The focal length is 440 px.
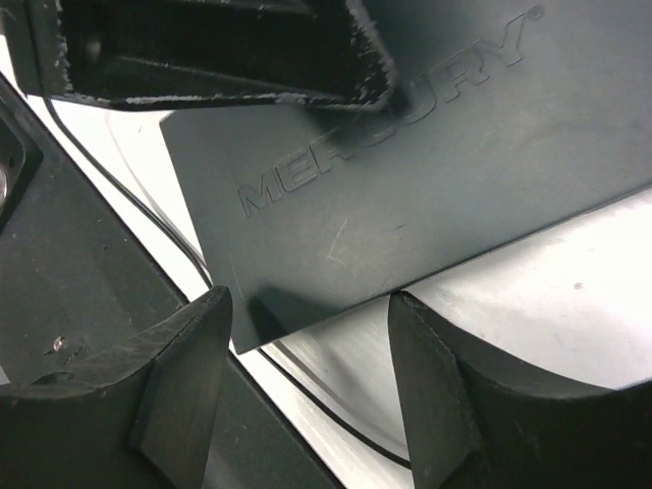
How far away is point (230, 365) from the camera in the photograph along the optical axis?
7.59 inches

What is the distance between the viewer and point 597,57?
11.1 cm

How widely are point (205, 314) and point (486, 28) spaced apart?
10.9 centimetres

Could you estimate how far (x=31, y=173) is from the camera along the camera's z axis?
0.255 metres

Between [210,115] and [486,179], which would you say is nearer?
[486,179]

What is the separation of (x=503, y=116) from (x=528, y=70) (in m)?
0.013

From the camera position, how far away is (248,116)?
0.159m

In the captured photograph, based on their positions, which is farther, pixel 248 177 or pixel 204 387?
pixel 248 177

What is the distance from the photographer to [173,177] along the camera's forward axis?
20.8 centimetres

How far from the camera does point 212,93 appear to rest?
4.08 inches

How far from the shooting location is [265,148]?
6.12 inches

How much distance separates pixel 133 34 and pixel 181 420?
0.272 feet

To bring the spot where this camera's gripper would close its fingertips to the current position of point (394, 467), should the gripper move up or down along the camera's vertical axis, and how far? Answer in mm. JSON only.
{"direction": "down", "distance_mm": 63}

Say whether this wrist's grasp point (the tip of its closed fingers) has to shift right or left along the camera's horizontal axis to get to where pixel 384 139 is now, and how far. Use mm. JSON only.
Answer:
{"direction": "right", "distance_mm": 24}

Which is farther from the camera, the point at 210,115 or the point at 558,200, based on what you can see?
the point at 210,115

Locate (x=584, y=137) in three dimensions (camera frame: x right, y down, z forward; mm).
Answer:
(65, -27, 113)

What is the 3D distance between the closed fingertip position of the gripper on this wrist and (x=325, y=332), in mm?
29

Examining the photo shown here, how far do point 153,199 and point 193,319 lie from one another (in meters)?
0.125

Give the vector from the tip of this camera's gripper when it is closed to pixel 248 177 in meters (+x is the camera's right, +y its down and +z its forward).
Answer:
(-0.022, -0.042, 0.009)

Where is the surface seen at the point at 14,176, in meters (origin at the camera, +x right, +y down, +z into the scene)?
(-0.183, -0.040, 0.253)

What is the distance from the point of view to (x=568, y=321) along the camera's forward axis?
0.136m

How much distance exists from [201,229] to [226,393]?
2.98 inches

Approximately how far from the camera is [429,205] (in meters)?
0.130

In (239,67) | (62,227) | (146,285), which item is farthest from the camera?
(62,227)

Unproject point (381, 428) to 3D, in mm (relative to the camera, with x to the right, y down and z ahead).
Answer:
(20, 68, 163)

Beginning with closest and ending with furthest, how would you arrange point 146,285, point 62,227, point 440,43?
point 440,43, point 146,285, point 62,227

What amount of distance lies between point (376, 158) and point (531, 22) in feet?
0.179
